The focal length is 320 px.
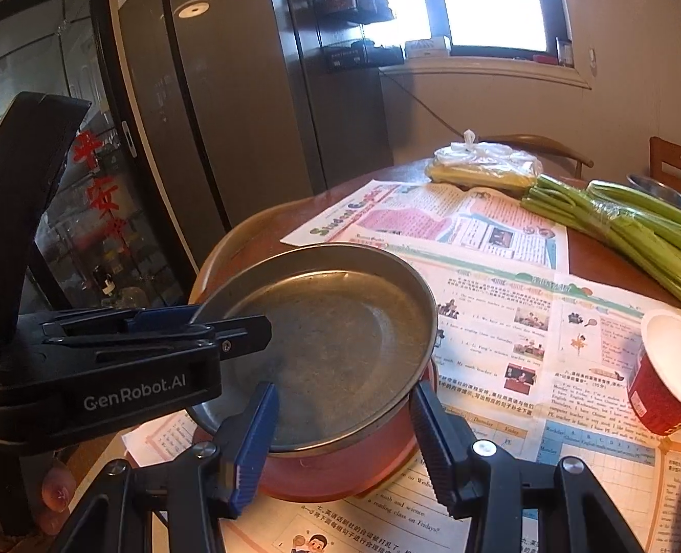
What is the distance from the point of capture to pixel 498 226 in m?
0.399

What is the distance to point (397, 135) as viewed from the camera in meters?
1.350

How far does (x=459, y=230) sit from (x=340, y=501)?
34.7 centimetres

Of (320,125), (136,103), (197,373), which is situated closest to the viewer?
(197,373)

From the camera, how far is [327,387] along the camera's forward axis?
0.472ft

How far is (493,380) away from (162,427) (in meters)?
0.276

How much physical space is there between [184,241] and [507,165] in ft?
5.073

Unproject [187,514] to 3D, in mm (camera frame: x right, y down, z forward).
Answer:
(-33, 49, 46)

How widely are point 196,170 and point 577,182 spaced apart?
129.8cm

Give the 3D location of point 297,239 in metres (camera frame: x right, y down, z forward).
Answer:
(-0.063, -0.054, 0.450)

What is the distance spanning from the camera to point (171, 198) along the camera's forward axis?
137.9cm

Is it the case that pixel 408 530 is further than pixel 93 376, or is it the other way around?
pixel 408 530

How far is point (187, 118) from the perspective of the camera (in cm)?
100.7

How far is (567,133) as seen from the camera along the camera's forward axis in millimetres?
952

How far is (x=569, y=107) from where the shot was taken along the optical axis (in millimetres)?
883

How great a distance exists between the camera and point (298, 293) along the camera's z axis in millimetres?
203

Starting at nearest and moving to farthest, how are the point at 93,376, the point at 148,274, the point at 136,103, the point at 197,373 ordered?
the point at 93,376, the point at 197,373, the point at 136,103, the point at 148,274

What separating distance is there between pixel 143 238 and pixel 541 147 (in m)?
1.973

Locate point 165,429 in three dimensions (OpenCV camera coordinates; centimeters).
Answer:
(-15.1, 12.6, 21.4)

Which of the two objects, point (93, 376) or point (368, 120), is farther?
point (368, 120)

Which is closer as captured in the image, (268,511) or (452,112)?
(268,511)

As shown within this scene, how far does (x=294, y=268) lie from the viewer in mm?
209

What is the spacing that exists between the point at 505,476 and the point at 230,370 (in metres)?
0.149
